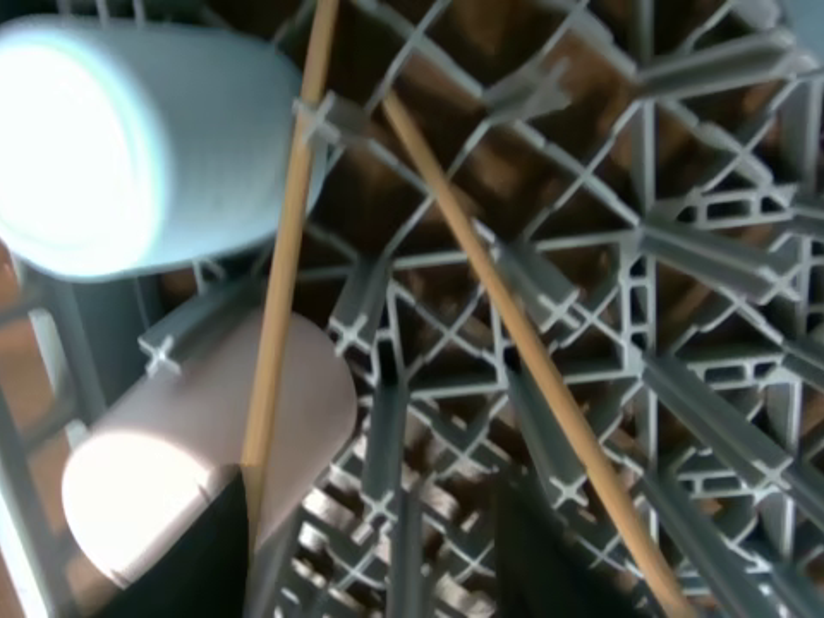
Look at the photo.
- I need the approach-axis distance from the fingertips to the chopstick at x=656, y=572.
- The fingertips would draw even with the chopstick at x=656, y=572 after a forward move of 1.0 inches.
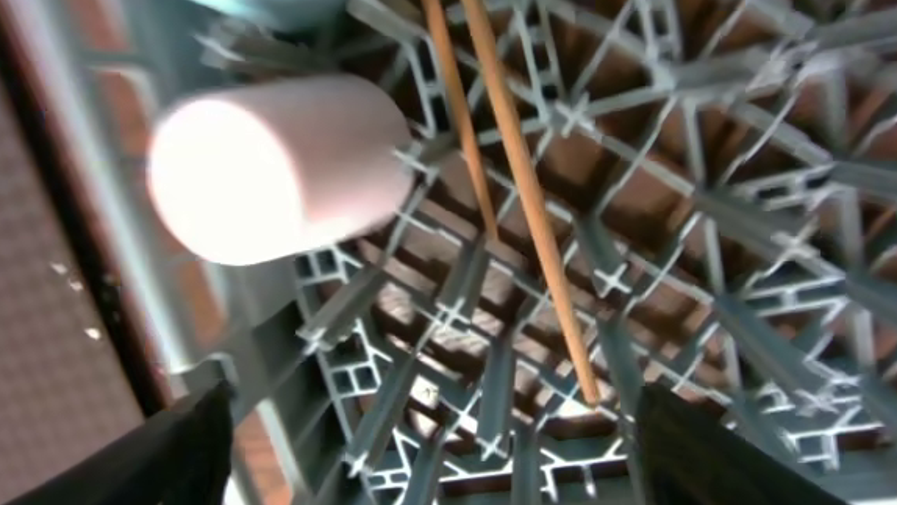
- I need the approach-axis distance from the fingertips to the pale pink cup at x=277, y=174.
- The fingertips would draw even with the pale pink cup at x=277, y=174 after a forward move of 3.2 inches.
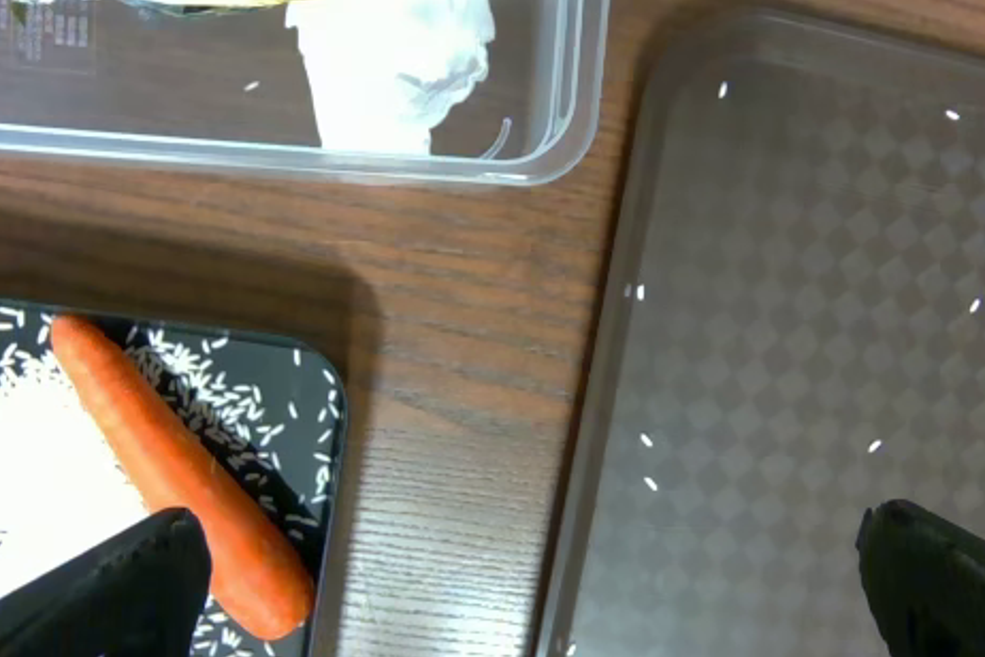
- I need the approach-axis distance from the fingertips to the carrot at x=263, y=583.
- The fingertips would draw even with the carrot at x=263, y=583 after a forward move of 4.1 inches.
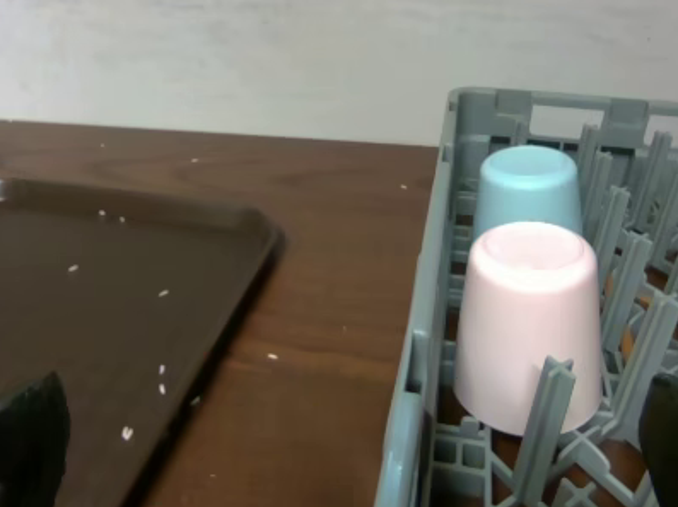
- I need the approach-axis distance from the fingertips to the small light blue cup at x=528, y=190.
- The fingertips would draw even with the small light blue cup at x=528, y=190 after a forward move of 8.4 inches.
